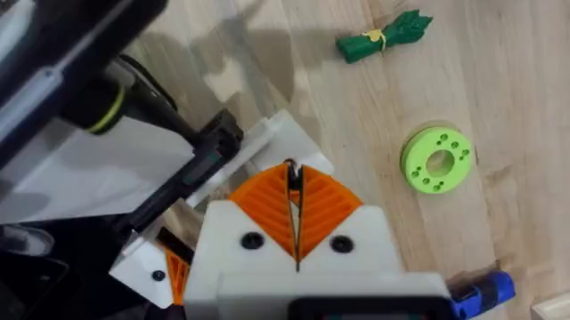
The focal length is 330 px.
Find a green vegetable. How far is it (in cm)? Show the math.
Position in the image: (403, 31)
Edges: (342, 54), (431, 17)
Size in the image = √((431 - 342)² + (54 - 17)²) = 96 px
Real size ≈ 10.2 cm
Depth = focal length · real size / size in the image = 330 · 10.2 / 96 = 35.1 cm
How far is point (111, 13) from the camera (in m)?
0.084
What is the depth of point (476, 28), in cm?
38.5
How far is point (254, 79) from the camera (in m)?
0.379
